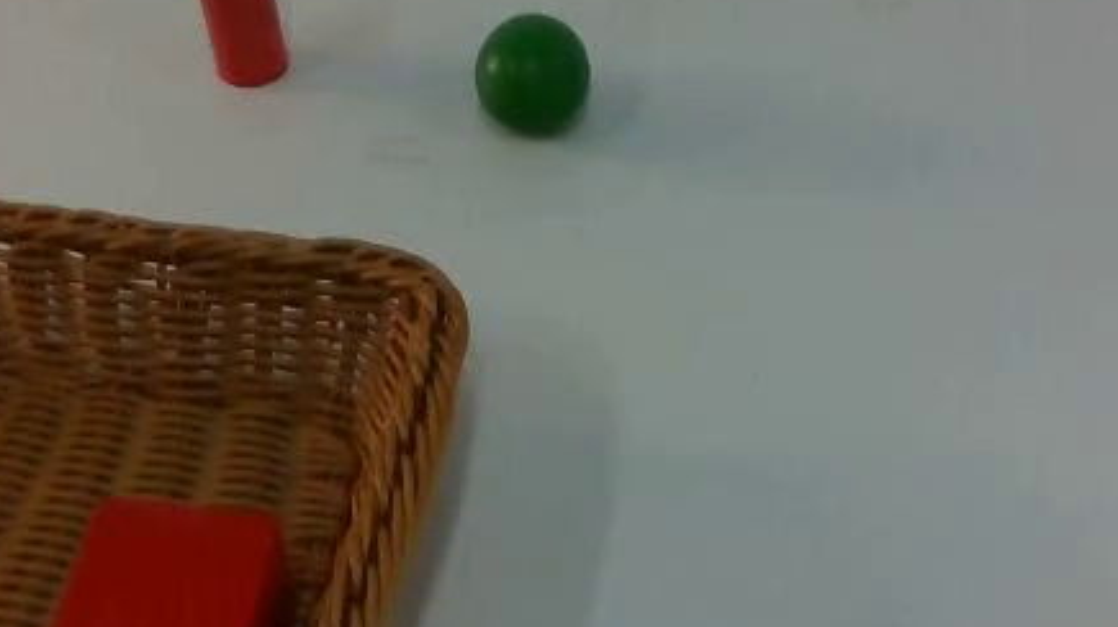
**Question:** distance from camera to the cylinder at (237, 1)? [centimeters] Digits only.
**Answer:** 60.6

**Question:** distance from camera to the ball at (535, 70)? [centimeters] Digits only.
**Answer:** 57.9

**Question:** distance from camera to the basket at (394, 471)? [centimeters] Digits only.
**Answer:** 42.7

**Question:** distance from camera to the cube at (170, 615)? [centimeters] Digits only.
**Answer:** 38.8

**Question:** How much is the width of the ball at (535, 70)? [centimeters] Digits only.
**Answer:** 4.3

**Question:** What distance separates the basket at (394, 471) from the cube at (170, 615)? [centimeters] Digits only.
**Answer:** 7.4

